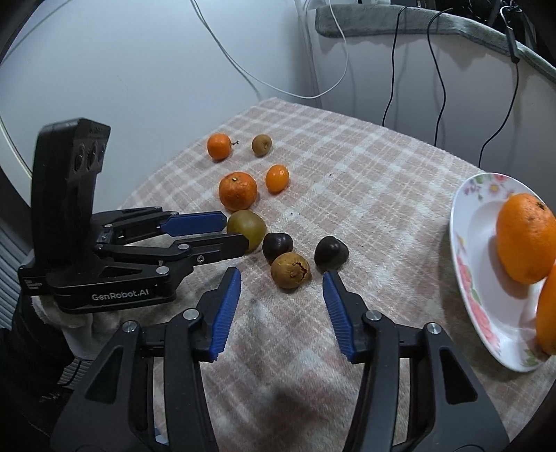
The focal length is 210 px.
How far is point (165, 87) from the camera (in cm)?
26.2
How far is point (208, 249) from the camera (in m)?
0.129
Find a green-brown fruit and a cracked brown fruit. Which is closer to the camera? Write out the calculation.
Green-brown fruit: pixel (247, 223), depth ≈ 16.5 cm
Cracked brown fruit: pixel (290, 270), depth ≈ 13.8 cm
Comparison: 13.8 < 16.5
Closer to the camera: cracked brown fruit
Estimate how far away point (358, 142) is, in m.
0.235
